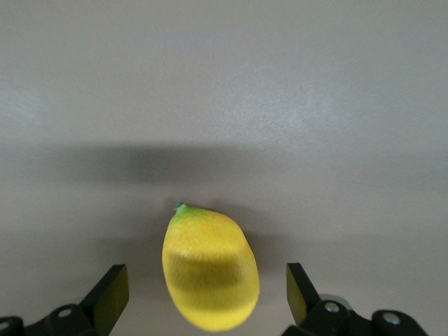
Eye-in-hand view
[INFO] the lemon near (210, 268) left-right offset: Right: 0.2 cm.
